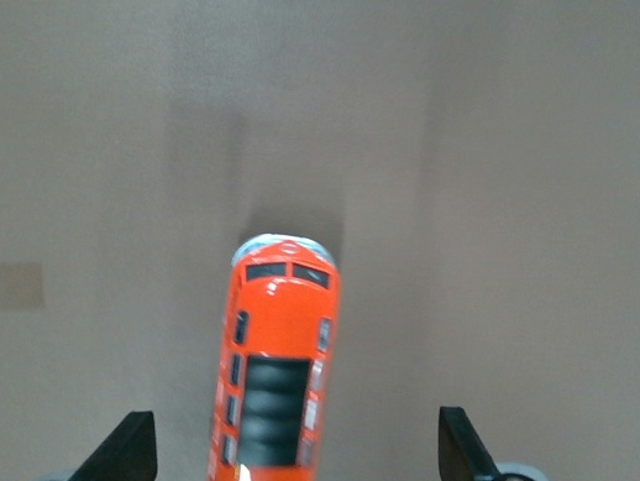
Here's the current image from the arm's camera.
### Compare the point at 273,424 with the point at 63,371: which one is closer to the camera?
That would be the point at 273,424.

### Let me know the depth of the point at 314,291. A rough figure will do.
Roughly 0.20 m from the viewpoint.

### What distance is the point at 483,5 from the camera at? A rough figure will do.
Roughly 0.23 m from the viewpoint.

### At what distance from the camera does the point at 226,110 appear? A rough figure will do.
Somewhere near 0.22 m.

